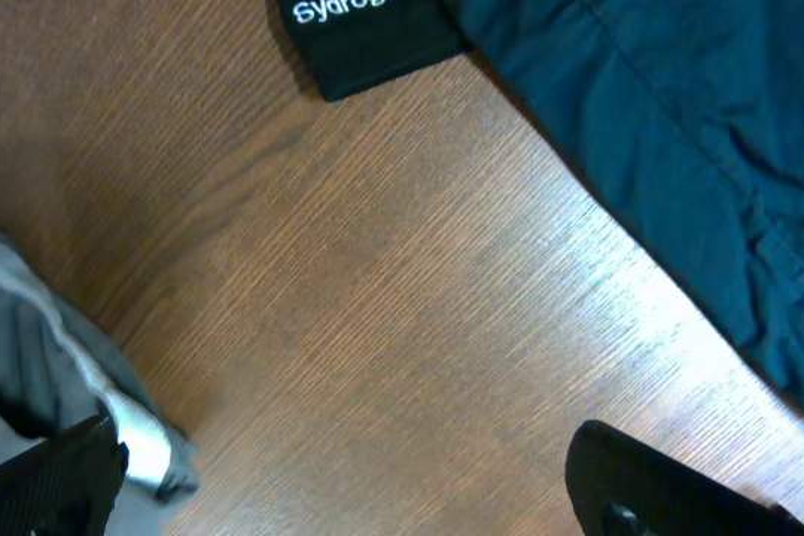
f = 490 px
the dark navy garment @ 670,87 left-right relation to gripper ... right
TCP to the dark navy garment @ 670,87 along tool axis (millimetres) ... 155
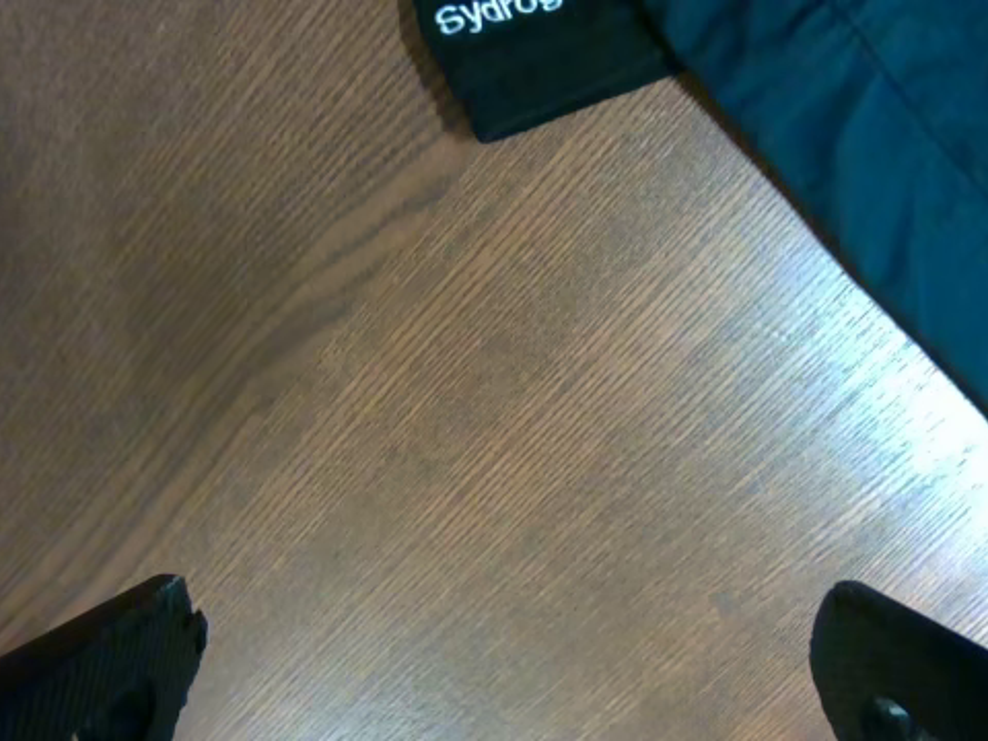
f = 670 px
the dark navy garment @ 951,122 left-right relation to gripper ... right
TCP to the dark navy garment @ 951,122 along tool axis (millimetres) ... 156
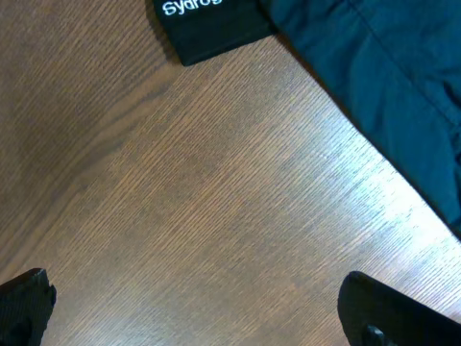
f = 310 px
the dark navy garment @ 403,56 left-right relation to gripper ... right
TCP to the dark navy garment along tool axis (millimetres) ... 155
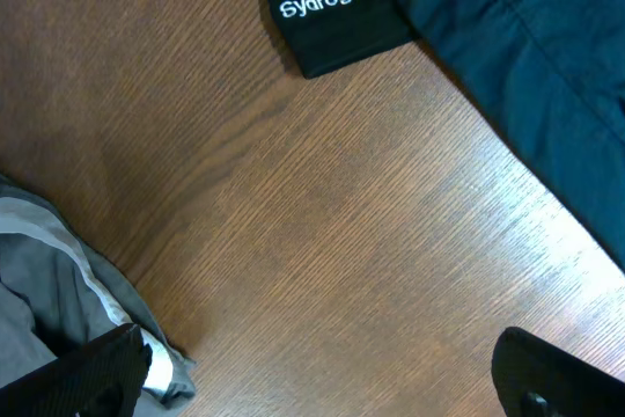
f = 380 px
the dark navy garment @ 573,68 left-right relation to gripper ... right
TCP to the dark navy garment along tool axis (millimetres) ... 155
